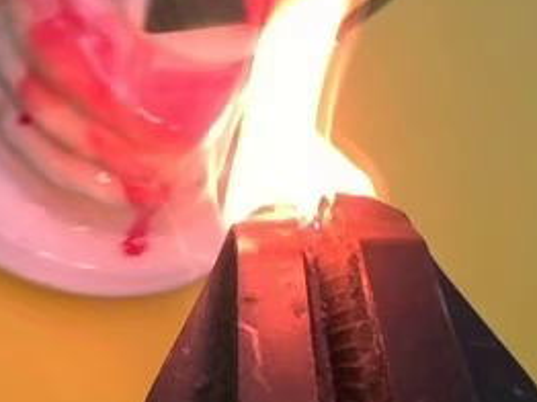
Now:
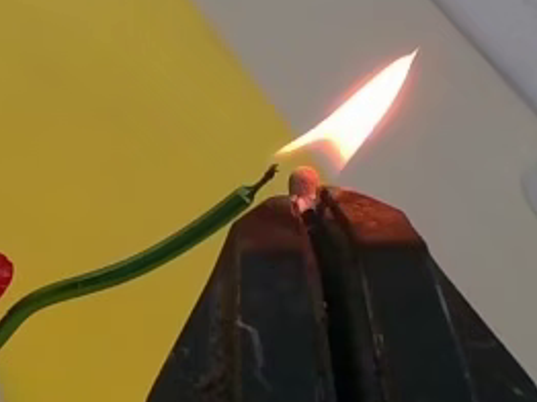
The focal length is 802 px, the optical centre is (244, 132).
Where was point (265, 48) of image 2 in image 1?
out of view
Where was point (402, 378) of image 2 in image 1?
on the gripper
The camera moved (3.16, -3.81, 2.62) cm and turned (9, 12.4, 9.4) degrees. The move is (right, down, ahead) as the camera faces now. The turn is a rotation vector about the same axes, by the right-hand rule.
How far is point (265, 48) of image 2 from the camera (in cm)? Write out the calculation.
Match in image 1: out of view, so can't triangulate
Depth by eye ~ 47.4 cm
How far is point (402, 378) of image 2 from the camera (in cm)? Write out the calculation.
Match in image 1: it moves with the camera, so can't triangulate
Depth by eye ~ 6.4 cm
